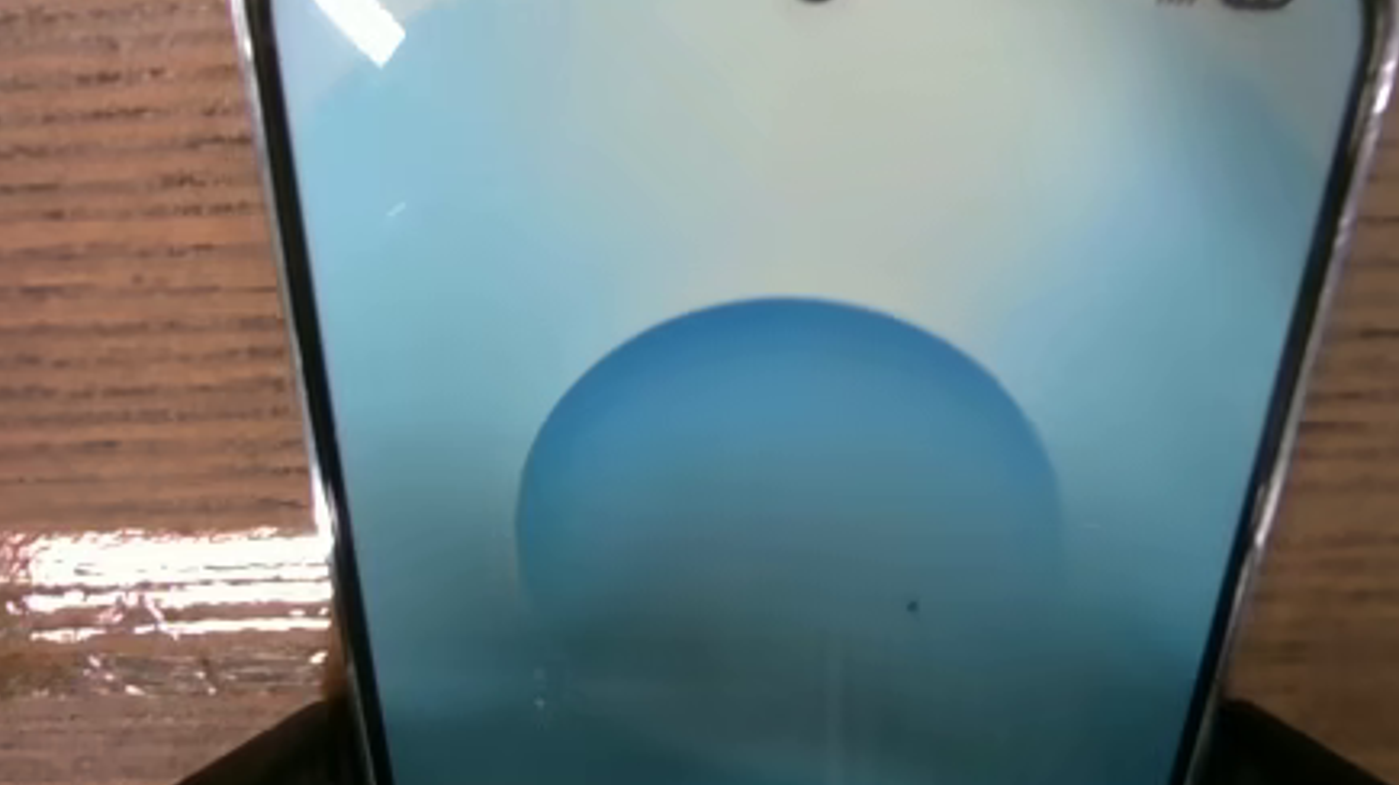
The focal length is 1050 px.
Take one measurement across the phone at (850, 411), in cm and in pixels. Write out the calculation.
Physical size: about 7.5 cm
Opposite edges: (306, 403), (1294, 418)
Size in the image = sqrt((1294 - 306)^2 + (418 - 403)^2) = 988 px
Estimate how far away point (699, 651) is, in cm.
8.6
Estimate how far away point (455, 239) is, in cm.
7.2
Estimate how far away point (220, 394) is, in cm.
8.3
